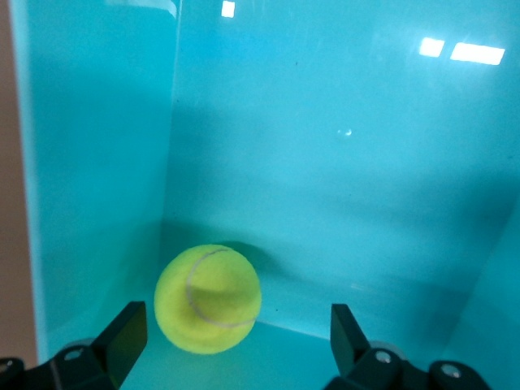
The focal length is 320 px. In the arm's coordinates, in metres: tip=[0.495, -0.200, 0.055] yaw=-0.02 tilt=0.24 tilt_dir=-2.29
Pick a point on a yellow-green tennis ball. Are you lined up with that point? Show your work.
Yellow-green tennis ball: pixel (209, 298)
Where the gripper would land: (247, 291)
Offset right in the picture: about -0.020 m
Offset up in the picture: about 0.001 m
Picture right, in the arm's axes = (cos(yaw), sin(yaw)) = (cos(-0.02), sin(-0.02)) = (1.000, -0.020)
Picture up, in the arm's axes = (-sin(yaw), cos(yaw)) = (0.020, 1.000)
Move = offset right * picture right + offset up * picture up = -0.020 * (1.000, -0.020) + 0.001 * (0.020, 1.000) = (-0.020, 0.001) m
Target = tip + move = (0.495, -0.200) + (-0.020, 0.001) = (0.475, -0.199) m
Distance to move = sqrt((-0.020)^2 + 0.001^2) = 0.02002 m
Lined up (within 0.02 m)? 0.02002 >= 0.02, so no
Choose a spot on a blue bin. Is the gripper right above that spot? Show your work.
Blue bin: pixel (325, 162)
Where the gripper would land: (247, 291)
Offset right in the picture: about 0.043 m
Offset up in the picture: about 0.067 m
Picture right, in the arm's axes = (cos(yaw), sin(yaw)) = (cos(-0.02), sin(-0.02)) = (1.000, -0.020)
Picture up, in the arm's axes = (-sin(yaw), cos(yaw)) = (0.020, 1.000)
Move = offset right * picture right + offset up * picture up = 0.043 * (1.000, -0.020) + 0.067 * (0.020, 1.000) = (0.044, 0.066) m
Target = tip + move = (0.495, -0.200) + (0.044, 0.066) = (0.539, -0.134) m
Distance to move = sqrt(0.044^2 + 0.066^2) = 0.079 m
Lined up (within 0.02 m)? 0.079 >= 0.02, so no
